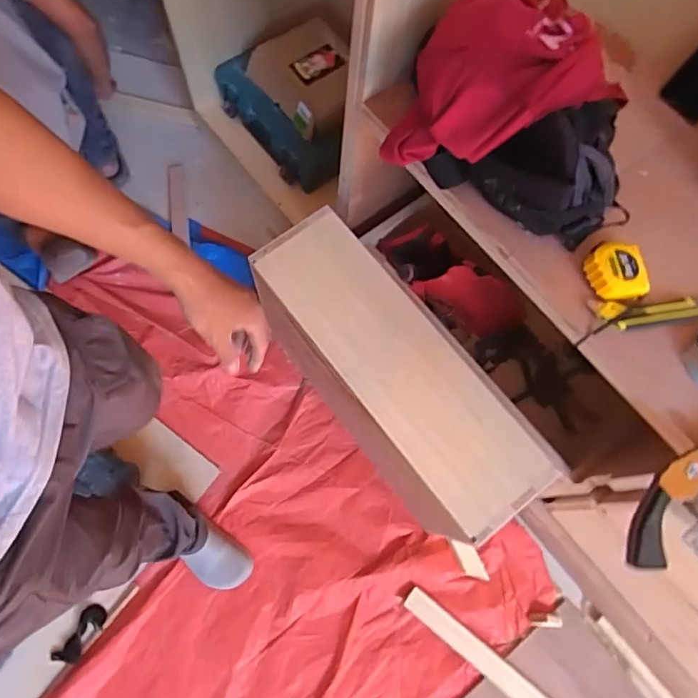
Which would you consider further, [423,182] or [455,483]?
[455,483]

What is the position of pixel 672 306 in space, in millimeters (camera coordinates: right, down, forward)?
(412, -55, 675)

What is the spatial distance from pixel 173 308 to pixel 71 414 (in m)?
0.794

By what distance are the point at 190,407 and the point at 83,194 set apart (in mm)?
891

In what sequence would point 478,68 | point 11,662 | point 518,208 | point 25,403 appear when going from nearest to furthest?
1. point 25,403
2. point 478,68
3. point 518,208
4. point 11,662

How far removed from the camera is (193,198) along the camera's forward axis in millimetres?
1471

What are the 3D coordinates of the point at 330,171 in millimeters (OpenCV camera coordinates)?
(-47, -427, 1230)

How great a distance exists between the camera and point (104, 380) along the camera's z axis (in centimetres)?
58.0

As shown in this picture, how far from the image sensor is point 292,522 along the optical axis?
3.827ft

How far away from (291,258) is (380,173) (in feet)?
0.844

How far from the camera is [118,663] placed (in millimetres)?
1062

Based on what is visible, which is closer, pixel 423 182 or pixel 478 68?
pixel 478 68

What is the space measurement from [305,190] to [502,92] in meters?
0.769

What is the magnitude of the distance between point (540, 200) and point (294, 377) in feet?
2.513

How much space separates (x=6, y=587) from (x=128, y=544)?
0.749 feet

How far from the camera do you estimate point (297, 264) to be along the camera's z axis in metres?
0.954

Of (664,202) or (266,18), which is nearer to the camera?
(664,202)

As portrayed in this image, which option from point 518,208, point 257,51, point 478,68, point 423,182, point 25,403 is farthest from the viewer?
point 257,51

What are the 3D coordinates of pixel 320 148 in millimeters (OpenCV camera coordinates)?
(-67, -470, 1198)

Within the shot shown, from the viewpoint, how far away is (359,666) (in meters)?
1.094

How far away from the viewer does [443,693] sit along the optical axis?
3.548ft

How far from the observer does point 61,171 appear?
37.4cm

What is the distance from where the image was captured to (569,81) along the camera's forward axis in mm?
557
